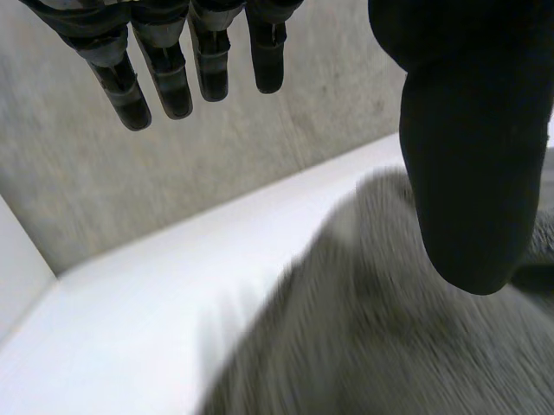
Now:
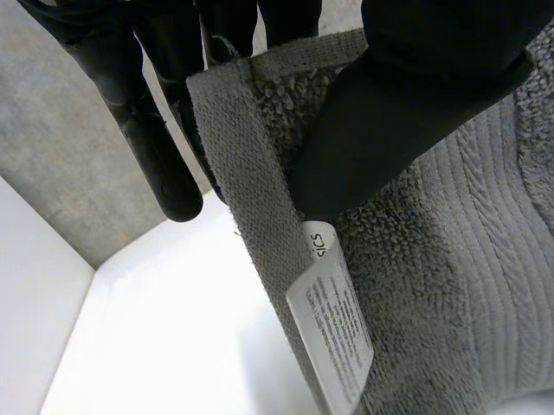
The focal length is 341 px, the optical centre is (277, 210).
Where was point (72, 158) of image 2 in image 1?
[58, 160]
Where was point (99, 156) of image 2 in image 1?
[87, 163]
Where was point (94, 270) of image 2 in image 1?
[55, 275]
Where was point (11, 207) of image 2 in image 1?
out of view
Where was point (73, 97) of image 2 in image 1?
[72, 101]
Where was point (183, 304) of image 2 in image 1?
[123, 335]
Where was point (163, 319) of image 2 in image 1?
[98, 348]
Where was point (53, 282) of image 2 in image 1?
[2, 284]
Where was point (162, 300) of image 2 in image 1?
[105, 326]
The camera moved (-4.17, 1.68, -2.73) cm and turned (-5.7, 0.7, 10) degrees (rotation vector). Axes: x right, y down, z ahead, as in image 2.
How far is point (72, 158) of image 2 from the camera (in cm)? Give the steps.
In image 1: (58, 160)
Lens distortion: small
Corrected for the turn = (58, 160) rotated by (5.7, -0.7, -10) degrees = (40, 165)
Parallax in x = 40 − 72 = -32 px
Pixels from centre = 40 − 277 = -237 px
Depth = (focal length × move right − pixels from centre × move ahead) / parallax = (341 × (-4.17) − (-237) × (-2.73)) / (-32) = (-1421.97 − 647.01) / (-32) = -2068.98 / (-32) = 64.7 cm
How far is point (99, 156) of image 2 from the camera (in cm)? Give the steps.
In image 1: (87, 163)
Lens distortion: small
Corrected for the turn = (87, 163) rotated by (5.7, -0.7, -10) degrees = (70, 163)
Parallax in x = 70 − 99 = -29 px
Pixels from centre = 70 − 277 = -207 px
Depth = (focal length × move right − pixels from centre × move ahead) / parallax = (341 × (-4.17) − (-207) × (-2.73)) / (-29) = (-1421.97 − 565.11) / (-29) = -1987.08 / (-29) = 68.5 cm
